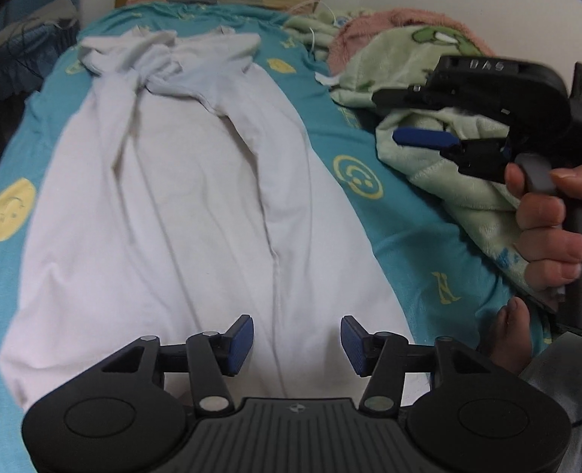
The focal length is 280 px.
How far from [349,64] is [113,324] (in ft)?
1.831

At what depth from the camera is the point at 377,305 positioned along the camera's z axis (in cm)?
23.0

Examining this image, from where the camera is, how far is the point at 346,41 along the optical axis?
552 millimetres

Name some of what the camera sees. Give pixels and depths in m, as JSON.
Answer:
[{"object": "white T-shirt", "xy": [189, 225], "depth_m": 0.220}, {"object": "teal bed sheet", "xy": [401, 225], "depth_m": 0.322}]

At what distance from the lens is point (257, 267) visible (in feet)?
0.728

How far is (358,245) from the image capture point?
25.1 centimetres

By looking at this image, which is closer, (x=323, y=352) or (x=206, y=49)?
(x=323, y=352)

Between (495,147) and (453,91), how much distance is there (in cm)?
7.0

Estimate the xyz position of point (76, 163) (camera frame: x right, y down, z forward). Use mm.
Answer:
(-213, -77, 213)

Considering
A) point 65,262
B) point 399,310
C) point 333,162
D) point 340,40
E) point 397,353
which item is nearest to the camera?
point 397,353

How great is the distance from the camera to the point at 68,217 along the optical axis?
0.181 metres

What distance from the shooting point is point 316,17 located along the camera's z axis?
0.667 meters

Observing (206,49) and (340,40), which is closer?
(206,49)

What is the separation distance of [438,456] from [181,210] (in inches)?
9.20

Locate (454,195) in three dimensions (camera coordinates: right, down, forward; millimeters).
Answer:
(225, -60, 341)

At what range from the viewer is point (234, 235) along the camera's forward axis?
23.1 cm

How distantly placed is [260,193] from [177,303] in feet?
0.393

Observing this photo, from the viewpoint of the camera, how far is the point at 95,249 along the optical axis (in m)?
0.178
